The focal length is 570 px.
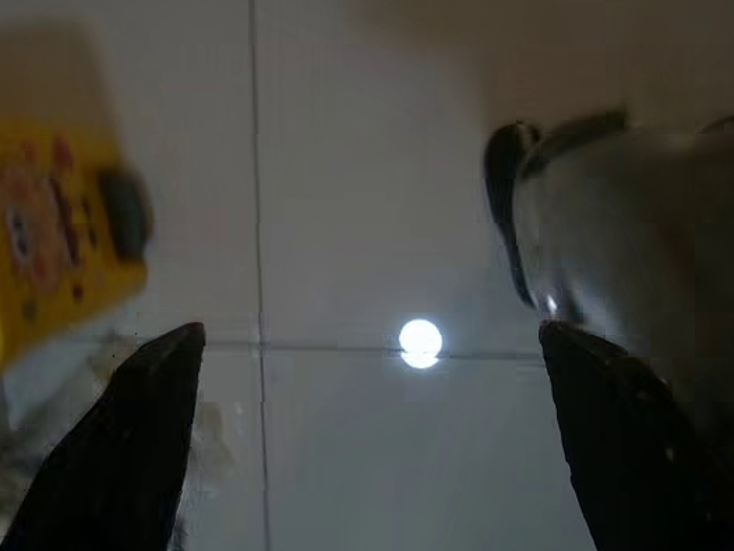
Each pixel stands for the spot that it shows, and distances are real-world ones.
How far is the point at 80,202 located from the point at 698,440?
1.708ft

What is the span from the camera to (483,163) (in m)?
0.577

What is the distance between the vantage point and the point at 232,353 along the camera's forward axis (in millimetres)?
637

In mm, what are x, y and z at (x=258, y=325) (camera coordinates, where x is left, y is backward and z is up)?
(120, -628, -56)

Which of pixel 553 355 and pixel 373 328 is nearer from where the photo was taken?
pixel 553 355

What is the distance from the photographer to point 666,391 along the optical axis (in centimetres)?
8.2

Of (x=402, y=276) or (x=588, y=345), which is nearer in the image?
(x=588, y=345)

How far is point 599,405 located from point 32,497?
0.080 metres

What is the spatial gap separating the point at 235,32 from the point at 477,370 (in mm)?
434

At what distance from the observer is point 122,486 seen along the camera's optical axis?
7.2 cm

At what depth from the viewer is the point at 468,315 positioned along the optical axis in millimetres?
615

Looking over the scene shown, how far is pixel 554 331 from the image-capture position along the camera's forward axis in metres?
0.107

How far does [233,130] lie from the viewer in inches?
23.03

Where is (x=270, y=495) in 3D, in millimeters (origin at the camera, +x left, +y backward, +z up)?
(116, -671, -265)

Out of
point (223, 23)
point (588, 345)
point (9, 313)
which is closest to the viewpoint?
point (588, 345)

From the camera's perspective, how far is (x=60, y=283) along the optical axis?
430mm

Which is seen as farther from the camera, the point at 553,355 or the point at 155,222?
the point at 155,222

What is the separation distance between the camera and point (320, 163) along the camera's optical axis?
1.936ft

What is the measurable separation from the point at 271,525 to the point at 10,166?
497 mm

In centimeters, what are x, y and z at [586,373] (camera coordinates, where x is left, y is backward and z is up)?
(-3.5, -9.3, -1.6)

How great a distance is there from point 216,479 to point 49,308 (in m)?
0.344

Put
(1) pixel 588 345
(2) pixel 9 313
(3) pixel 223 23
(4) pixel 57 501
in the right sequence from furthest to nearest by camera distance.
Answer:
(3) pixel 223 23, (2) pixel 9 313, (1) pixel 588 345, (4) pixel 57 501
